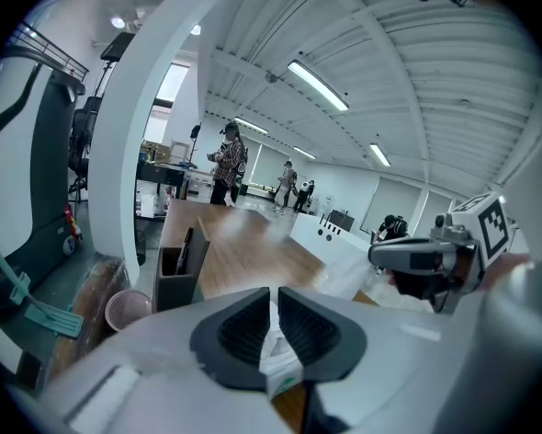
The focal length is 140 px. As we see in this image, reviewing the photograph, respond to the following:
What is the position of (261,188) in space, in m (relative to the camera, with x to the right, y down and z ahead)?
(-0.376, -1.102, 5.359)

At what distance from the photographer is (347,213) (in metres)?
4.660

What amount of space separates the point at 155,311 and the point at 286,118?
14.529 ft

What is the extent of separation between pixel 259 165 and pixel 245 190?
1150 mm

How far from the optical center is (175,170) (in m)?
1.055

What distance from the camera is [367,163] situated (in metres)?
3.666

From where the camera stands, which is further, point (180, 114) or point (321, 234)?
point (180, 114)

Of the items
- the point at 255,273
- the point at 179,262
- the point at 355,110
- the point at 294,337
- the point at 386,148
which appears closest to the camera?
the point at 294,337

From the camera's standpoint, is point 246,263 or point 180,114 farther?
point 180,114

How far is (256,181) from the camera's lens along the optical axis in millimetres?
5381

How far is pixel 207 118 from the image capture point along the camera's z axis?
14.364 feet

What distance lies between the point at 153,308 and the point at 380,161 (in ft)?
17.450

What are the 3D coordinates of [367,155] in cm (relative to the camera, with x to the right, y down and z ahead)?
(295.1, -185.0, 352.7)

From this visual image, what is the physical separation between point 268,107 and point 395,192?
4.561 m

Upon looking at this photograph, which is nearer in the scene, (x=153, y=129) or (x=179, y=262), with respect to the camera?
(x=179, y=262)

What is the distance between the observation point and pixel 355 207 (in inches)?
176.45

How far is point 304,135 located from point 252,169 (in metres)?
2.319

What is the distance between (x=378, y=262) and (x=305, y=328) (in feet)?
0.426

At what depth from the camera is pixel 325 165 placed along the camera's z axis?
5.284m

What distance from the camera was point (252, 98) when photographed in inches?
110.44

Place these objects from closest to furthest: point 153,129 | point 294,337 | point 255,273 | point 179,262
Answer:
point 294,337
point 179,262
point 255,273
point 153,129

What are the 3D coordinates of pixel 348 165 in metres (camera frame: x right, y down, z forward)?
(2.860, -1.905, 4.556)

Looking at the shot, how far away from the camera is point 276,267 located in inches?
17.40
